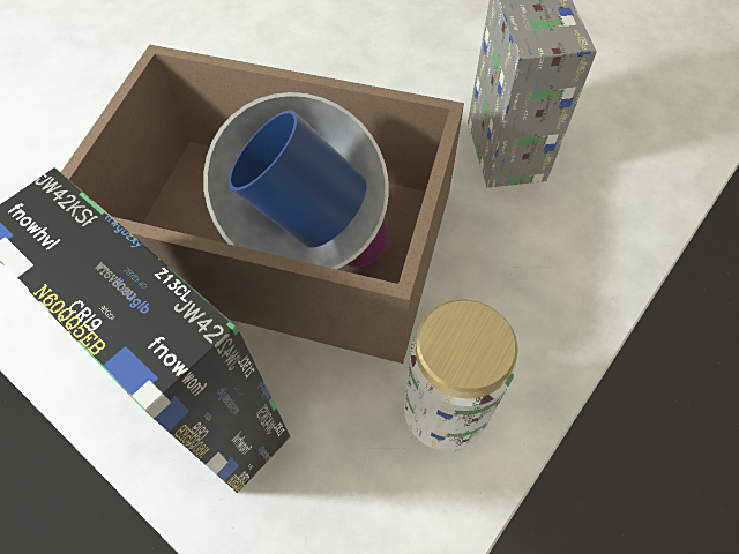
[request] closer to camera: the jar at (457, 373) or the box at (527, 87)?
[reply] Going with the jar.
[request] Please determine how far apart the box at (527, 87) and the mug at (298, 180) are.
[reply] I get 22.2 cm.
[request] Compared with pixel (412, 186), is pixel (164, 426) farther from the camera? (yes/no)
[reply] No.
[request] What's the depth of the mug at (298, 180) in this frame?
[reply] Around 41.8 cm.
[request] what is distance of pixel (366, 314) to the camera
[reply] Looks like 45.3 cm.
